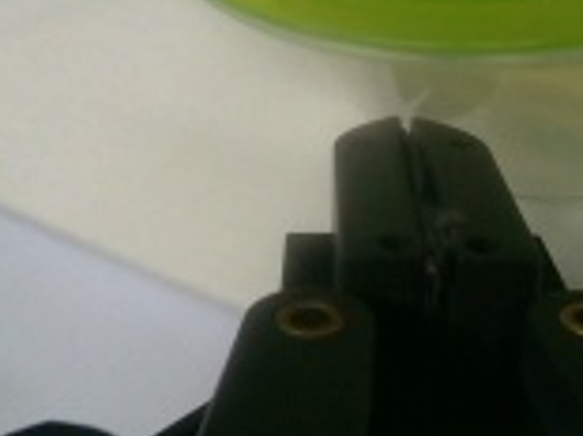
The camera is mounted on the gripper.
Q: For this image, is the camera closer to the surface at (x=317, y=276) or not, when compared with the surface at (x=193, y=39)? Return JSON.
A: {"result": true}
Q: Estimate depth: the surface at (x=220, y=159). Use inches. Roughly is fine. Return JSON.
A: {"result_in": 6}
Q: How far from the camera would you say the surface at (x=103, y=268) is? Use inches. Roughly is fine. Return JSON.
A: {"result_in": 7}
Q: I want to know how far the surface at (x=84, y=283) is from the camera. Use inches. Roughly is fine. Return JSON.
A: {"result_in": 7}
